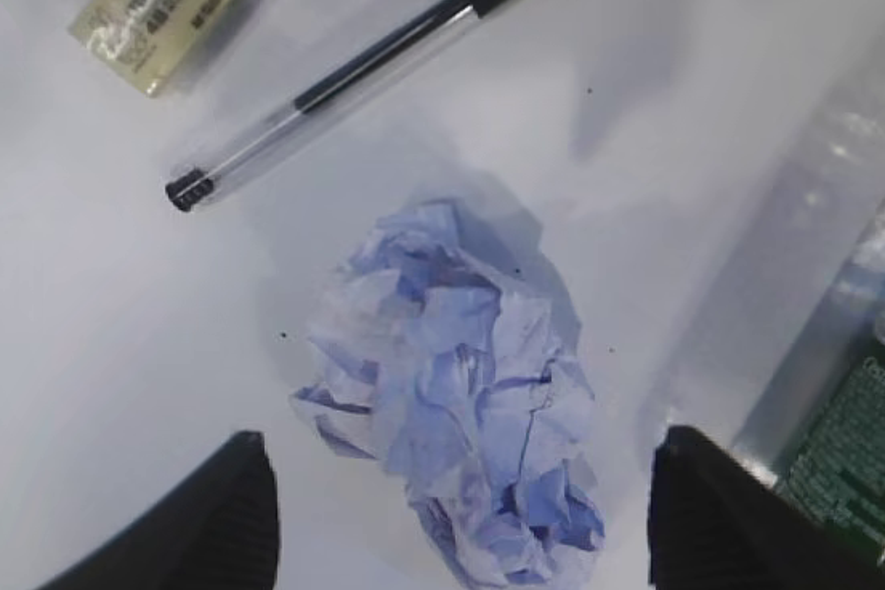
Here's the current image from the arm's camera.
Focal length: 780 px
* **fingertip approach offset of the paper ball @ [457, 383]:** 32 millimeters
